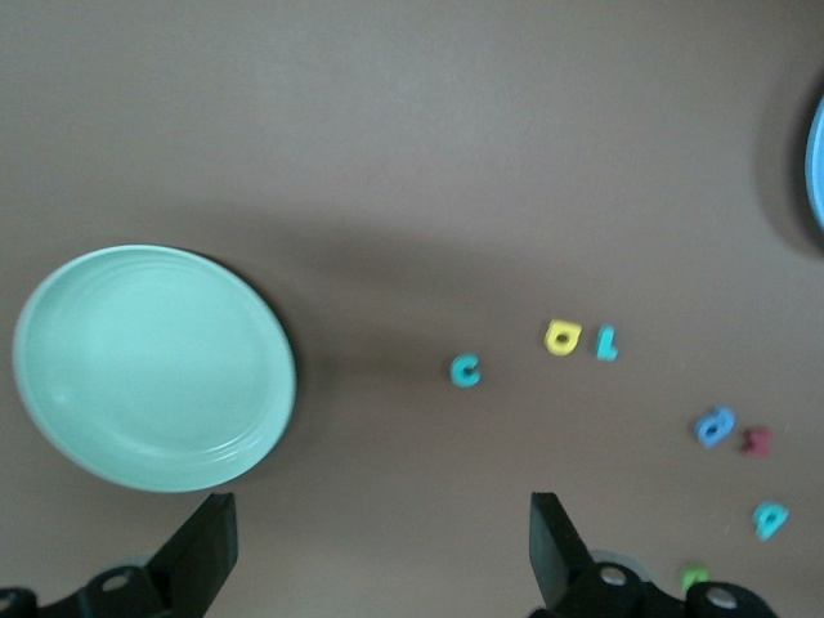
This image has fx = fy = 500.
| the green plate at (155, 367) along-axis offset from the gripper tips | 22.5 centimeters |
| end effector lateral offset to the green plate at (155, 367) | Left 19.5 centimeters |
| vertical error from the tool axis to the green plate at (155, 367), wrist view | Up 0.1 centimeters |
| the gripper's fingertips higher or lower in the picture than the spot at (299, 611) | Higher |
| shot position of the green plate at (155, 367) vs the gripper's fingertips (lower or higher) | Higher |
